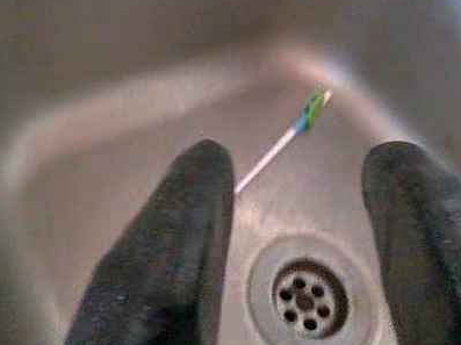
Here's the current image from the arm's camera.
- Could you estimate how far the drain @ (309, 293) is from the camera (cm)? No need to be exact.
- Roughly 30 centimeters from the viewpoint.
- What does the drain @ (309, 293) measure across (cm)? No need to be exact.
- It measures about 5 centimeters.
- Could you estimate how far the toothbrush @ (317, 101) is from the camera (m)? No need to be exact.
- Close to 0.38 meters.
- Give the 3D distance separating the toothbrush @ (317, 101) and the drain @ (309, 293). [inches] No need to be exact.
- Close to 6 inches.
